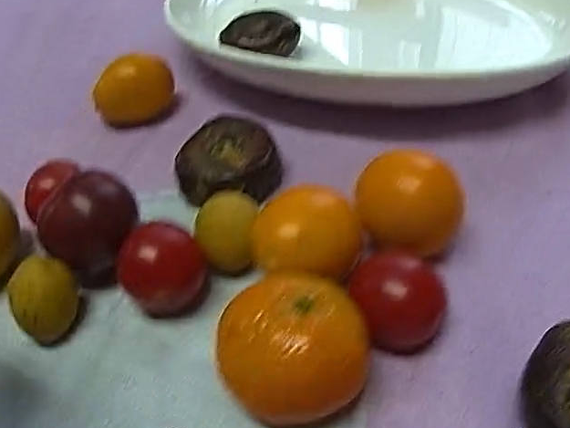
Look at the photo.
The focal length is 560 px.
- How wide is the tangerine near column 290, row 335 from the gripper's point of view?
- approx. 41 mm
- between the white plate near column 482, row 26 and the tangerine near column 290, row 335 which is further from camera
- the white plate
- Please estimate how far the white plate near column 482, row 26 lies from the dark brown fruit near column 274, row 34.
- approx. 142 mm
